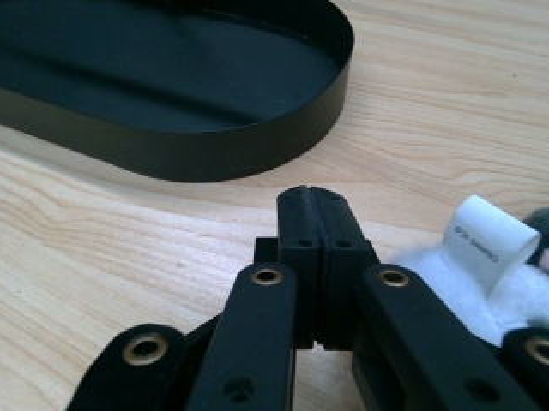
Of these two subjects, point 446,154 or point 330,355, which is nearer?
point 330,355

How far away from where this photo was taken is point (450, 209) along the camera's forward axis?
15.9cm

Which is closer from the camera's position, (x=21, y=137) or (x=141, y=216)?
(x=141, y=216)

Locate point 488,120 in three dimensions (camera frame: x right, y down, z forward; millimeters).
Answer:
(114, -45, 197)

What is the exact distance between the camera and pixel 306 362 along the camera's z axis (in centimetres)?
12.2

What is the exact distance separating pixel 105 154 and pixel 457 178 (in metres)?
0.163

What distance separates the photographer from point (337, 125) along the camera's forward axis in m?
0.194

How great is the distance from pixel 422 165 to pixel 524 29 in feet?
0.551

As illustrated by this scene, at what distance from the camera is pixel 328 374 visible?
0.393 feet

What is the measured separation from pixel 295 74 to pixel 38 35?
17.8 centimetres

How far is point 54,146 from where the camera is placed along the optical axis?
18.7cm

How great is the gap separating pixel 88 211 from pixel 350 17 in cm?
22.3

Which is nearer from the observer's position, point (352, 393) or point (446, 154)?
point (352, 393)

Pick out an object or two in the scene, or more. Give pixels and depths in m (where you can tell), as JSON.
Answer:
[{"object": "tray", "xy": [172, 149], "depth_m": 0.154}, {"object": "white label", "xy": [484, 240]}]

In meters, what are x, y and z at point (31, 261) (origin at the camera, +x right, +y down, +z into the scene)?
(-0.095, 0.022, 0.146)

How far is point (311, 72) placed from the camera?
220 mm

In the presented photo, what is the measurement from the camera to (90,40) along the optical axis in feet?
0.805

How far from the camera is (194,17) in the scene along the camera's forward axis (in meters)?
0.261
